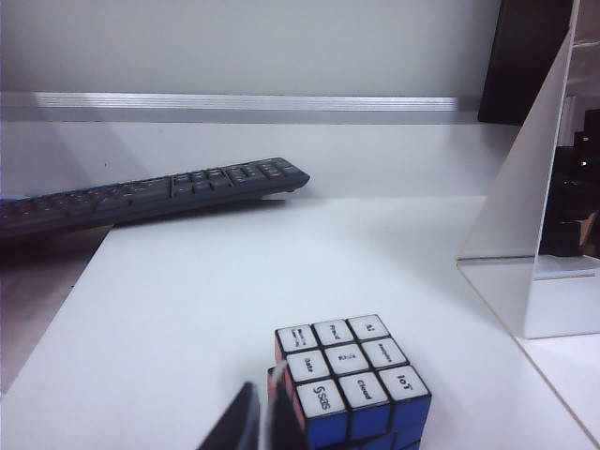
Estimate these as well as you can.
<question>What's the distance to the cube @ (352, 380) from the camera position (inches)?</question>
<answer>Roughly 7.3 inches.</answer>
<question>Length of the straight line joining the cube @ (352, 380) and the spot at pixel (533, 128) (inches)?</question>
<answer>It's about 8.3 inches.</answer>
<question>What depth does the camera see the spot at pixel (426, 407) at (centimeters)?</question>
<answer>It's about 18.4 centimeters away.</answer>
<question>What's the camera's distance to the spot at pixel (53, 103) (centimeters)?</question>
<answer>I'd say 54.7 centimeters.</answer>
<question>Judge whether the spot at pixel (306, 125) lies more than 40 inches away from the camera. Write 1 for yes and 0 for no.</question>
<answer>0</answer>
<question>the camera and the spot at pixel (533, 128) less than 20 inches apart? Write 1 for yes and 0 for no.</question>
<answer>1</answer>
